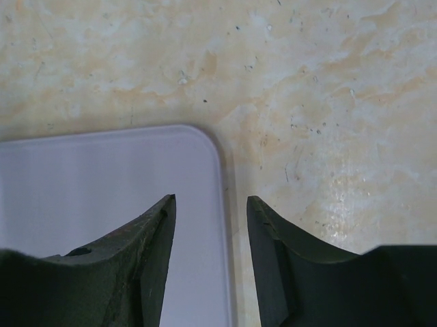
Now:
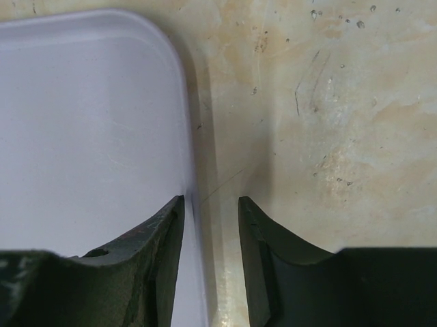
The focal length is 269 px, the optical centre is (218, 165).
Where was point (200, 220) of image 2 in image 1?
[226, 252]
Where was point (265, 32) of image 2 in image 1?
[266, 135]
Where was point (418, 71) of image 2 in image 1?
[354, 156]
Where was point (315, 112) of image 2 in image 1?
[297, 180]
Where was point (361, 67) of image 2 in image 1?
[322, 154]
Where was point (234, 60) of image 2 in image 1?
[248, 150]
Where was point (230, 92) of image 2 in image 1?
[246, 169]
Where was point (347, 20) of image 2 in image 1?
[311, 130]
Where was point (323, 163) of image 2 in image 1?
[305, 212]
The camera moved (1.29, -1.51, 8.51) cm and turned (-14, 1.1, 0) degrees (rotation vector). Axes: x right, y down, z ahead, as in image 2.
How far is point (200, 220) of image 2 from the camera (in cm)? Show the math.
In image 1: (226, 252)
Lens distortion: small
Corrected for the turn = (226, 252) rotated by (14, -1.1, 0) degrees = (221, 183)
Shift in y = 183 − 220 = -37 px
Pixels from centre = 183 − 165 = 18 px
Depth = (focal length × move down − pixels from centre × move ahead) ÷ shift = (269 × (-1.51) − 18 × 8.51) ÷ (-37) = (-406.19 − 153.18) ÷ (-37) = -559.37 ÷ (-37) = 15.1 cm
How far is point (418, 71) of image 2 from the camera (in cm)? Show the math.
In image 1: (354, 156)
Lens distortion: small
Corrected for the turn = (354, 156) rotated by (14, -1.1, 0) degrees = (353, 89)
Shift in x = 353 − 418 = -65 px
Pixels from centre = 353 − 218 = 135 px
Depth = (focal length × move right − pixels from centre × move ahead) ÷ shift = (269 × 1.29 − 135 × 8.51) ÷ (-65) = (347.01 − 1148.85) ÷ (-65) = -801.84 ÷ (-65) = 12.3 cm
